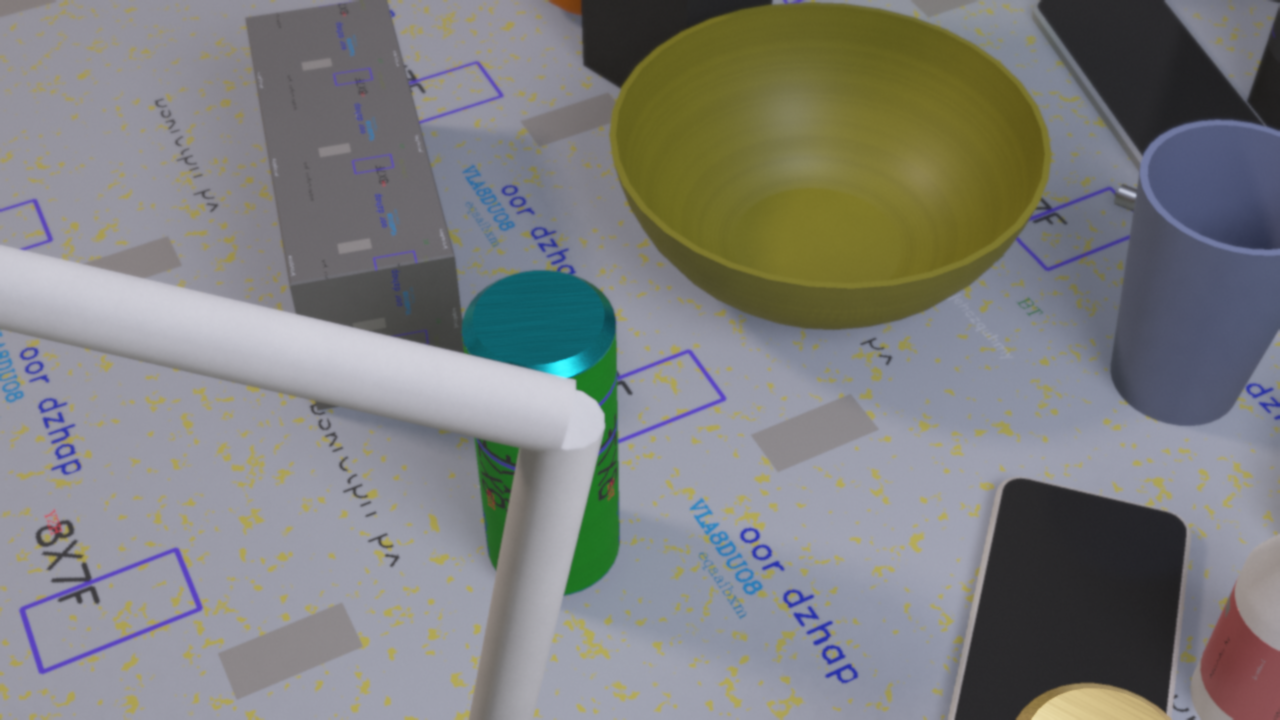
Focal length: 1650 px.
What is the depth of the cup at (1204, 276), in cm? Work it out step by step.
Real size ≈ 12.9 cm
Opposite edges: (1183, 425), (1228, 121)
Size in pixels = √((1228 − 1183)² + (425 − 121)²) = 307 px
Depth = focal length × real size ÷ size in pixels = 1650 × 12.9 ÷ 307 = 69.3 cm
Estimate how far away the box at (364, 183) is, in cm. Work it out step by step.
Real size ≈ 6.6 cm
Opposite edges: (275, 198), (432, 172)
Size in pixels = √((432 − 275)² + (198 − 172)²) = 159 px
Depth = focal length × real size ÷ size in pixels = 1650 × 6.6 ÷ 159 = 68.5 cm
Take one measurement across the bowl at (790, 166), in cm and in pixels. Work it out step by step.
Real size ≈ 18.8 cm
Opposite edges: (615, 166), (1049, 166)
Size in pixels = 1049 − 615 = 434 px
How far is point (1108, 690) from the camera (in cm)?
46.6
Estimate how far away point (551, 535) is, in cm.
26.2
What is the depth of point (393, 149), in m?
0.709
